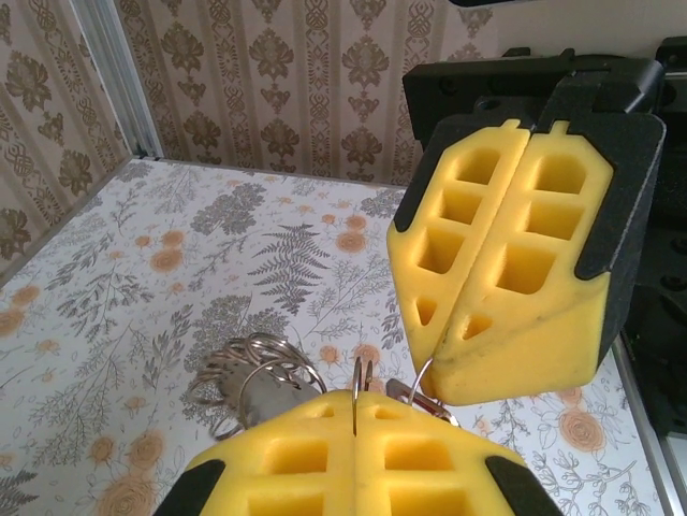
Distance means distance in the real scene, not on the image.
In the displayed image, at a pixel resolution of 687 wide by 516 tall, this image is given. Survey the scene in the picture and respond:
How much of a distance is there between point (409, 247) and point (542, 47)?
75 mm

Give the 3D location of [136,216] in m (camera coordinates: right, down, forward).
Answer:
(-0.300, -0.060, 0.593)

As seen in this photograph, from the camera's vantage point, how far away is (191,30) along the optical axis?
0.613 m

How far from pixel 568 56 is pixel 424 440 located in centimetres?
10.4

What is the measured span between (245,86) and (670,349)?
651mm

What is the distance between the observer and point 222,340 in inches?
17.64

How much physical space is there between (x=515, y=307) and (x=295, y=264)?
45.7 cm

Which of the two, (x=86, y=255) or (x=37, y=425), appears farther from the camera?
(x=86, y=255)

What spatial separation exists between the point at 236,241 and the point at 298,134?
24.3cm

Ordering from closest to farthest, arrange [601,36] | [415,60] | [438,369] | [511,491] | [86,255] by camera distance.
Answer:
[511,491]
[438,369]
[601,36]
[86,255]
[415,60]

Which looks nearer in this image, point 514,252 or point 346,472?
point 346,472

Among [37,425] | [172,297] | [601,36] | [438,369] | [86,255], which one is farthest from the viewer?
[86,255]

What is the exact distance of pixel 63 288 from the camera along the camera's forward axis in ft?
1.626

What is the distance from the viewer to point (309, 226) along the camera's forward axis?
583 mm

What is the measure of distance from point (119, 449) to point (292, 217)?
0.346 meters

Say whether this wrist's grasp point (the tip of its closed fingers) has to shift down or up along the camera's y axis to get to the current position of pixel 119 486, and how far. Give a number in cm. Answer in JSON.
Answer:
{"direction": "down", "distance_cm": 15.5}

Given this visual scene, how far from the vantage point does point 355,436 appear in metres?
0.070

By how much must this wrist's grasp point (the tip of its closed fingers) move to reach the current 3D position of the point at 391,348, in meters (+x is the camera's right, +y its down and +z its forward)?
(0.045, 0.061, 0.351)

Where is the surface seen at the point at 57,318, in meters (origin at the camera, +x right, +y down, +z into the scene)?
(-0.325, 0.067, 0.465)

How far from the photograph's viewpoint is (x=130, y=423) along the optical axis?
382mm

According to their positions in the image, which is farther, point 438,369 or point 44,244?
point 44,244

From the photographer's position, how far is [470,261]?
9.1cm

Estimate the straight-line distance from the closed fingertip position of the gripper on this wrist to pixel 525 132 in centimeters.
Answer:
7.5

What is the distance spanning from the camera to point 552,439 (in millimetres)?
377

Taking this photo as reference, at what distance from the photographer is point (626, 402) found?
403 millimetres

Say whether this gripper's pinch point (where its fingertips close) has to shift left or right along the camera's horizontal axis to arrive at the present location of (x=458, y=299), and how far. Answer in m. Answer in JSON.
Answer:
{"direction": "right", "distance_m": 0.022}

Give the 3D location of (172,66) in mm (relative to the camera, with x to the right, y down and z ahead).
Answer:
(-277, -305, 657)
